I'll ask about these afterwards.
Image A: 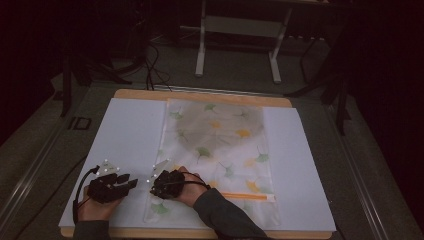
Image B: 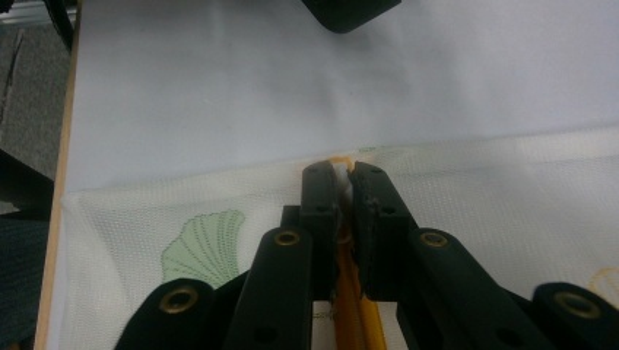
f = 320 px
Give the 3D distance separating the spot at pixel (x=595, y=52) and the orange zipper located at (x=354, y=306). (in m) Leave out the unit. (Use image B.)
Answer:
0.147
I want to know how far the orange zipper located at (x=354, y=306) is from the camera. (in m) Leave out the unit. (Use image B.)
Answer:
0.082
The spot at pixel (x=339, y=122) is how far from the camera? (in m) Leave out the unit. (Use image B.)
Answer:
0.126
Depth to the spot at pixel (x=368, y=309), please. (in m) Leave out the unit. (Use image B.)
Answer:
0.082
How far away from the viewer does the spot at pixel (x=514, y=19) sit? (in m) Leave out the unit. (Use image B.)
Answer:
0.140
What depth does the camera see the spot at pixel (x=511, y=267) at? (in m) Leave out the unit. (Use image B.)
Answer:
0.107
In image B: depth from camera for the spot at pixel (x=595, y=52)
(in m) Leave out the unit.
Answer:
0.132
